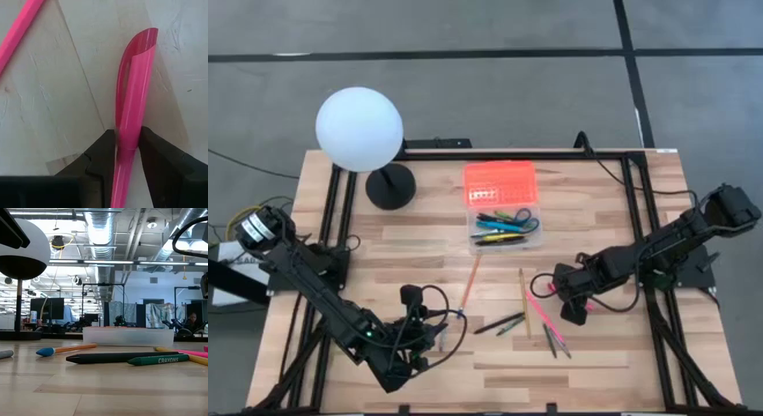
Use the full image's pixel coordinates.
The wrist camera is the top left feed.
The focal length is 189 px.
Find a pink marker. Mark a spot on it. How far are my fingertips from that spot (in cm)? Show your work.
Where the fingertips would meet: at (128, 137), depth ≈ 10.9 cm
Pink marker: at (132, 107), depth ≈ 9.3 cm
Forward = object depth − fingertip depth = 9.3 − 10.9 = -1.6 cm
Right of the fingertips ≈ 0.0 cm
Down from the fingertips ≈ -1.8 cm
Distance = √(forward² + right² + down²) = √((-1.6)² + 0.0² + (-1.8)²) = 2.4 cm
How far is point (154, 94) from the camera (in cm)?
9.5
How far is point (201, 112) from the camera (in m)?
0.09
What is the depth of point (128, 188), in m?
0.11
